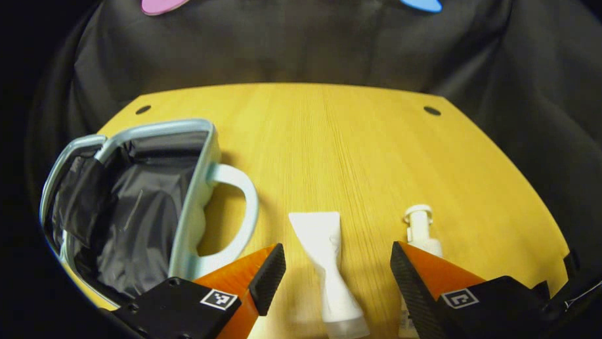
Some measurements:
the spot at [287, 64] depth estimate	544 millimeters
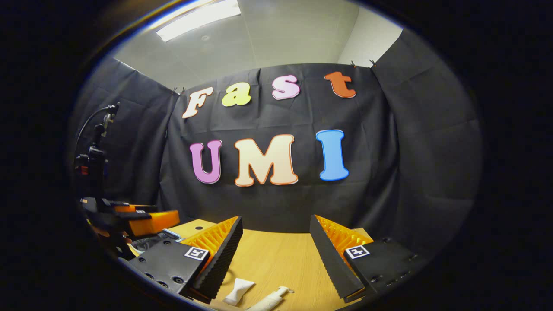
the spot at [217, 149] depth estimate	880 millimeters
